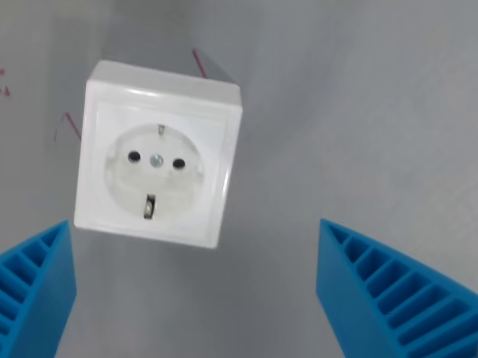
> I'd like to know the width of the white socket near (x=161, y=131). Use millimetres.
roughly 59 mm
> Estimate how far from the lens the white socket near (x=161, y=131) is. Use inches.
Close to 9.5 in.
